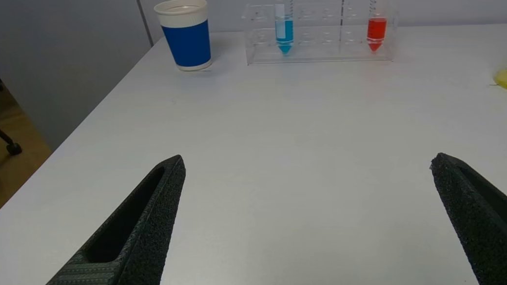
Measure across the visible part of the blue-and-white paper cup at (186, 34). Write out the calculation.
Physical size ≈ 6.4 cm
Edge pixels: (166, 36), (208, 33)
Apparent size = √((208 - 166)² + (36 - 33)²) = 42 px
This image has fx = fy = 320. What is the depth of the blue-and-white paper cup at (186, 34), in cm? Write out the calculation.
Depth = focal length · physical size / apparent size = 320 · 6.4 / 42 = 48.8 cm
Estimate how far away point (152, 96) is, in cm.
45.8
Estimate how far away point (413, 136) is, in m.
0.36
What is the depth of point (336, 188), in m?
0.30
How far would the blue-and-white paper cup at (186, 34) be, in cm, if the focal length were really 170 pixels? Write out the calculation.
Depth = focal length · physical size / apparent size = 170 · 6.4 / 42 = 25.9 cm
